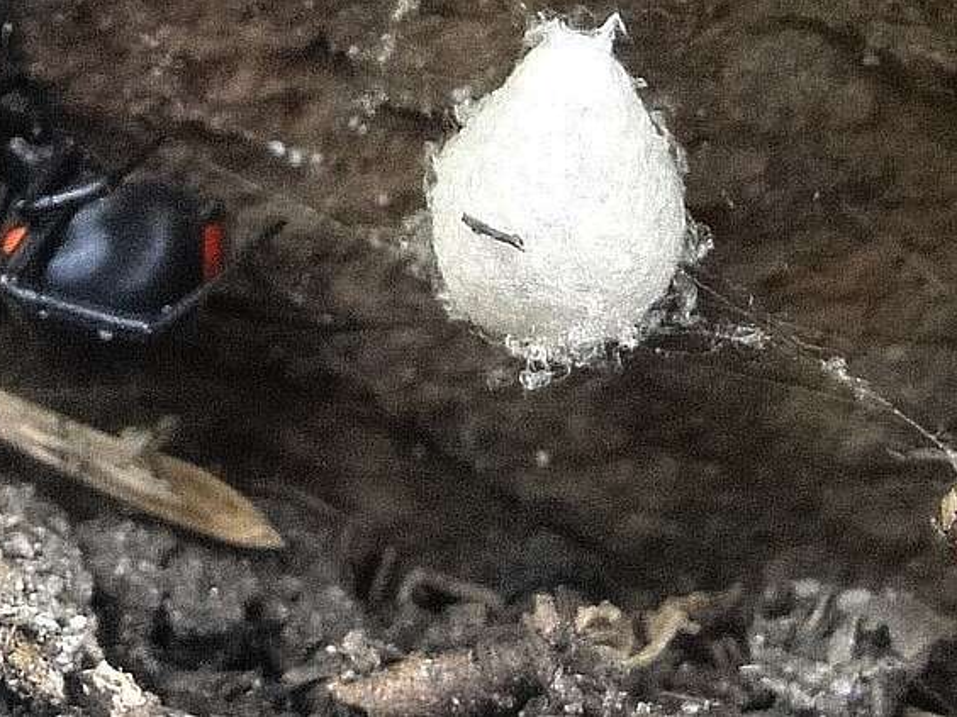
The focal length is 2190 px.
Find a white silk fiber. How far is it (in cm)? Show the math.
Location: (557, 204)
Edge pixels: (547, 360), (570, 31)
Apparent size = √((570 − 547)² + (360 − 31)²) = 330 px
Physical size ≈ 1.4 cm
Distance = focal length × physical size / apparent size = 2190 × 1.4 / 330 = 9.3 cm
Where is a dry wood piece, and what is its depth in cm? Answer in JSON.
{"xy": [72, 450], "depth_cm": 10.7}
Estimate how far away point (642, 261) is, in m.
0.09
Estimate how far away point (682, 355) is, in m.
0.10
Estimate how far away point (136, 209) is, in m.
0.10
